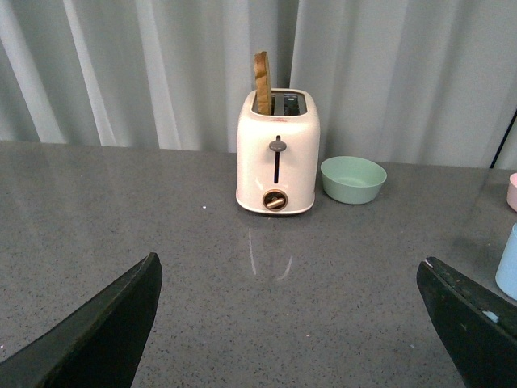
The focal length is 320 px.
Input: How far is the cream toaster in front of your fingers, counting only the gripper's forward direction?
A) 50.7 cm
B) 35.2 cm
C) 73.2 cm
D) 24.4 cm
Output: B
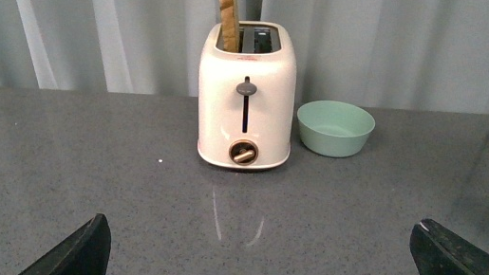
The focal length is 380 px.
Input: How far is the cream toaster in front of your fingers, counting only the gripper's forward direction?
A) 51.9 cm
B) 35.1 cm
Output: B
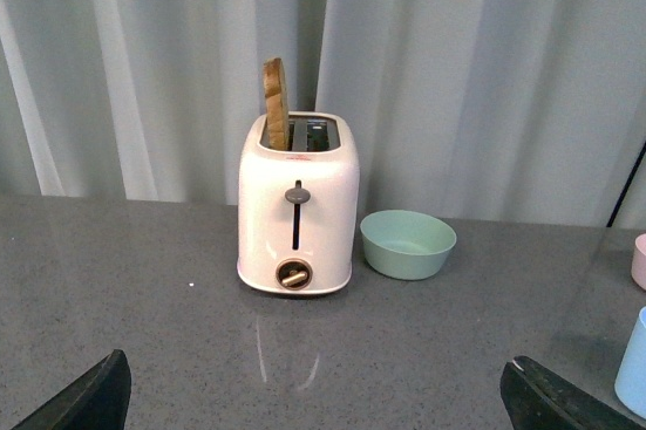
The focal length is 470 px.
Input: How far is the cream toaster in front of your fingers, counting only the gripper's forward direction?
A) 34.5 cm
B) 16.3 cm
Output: A
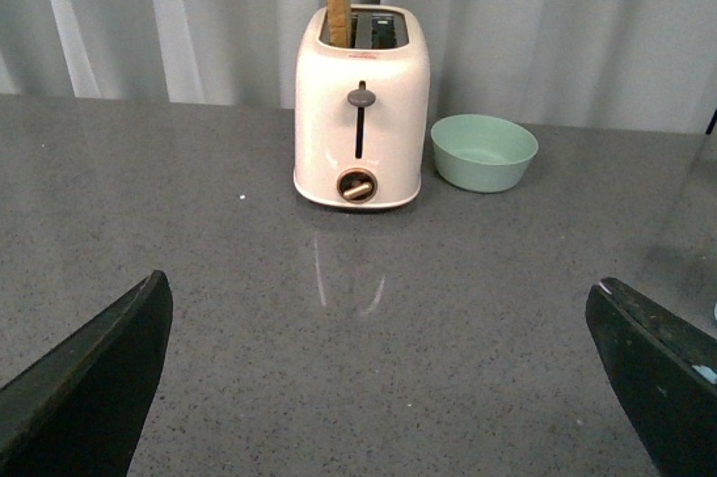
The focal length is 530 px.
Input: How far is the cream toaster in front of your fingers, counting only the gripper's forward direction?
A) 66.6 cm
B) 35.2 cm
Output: B
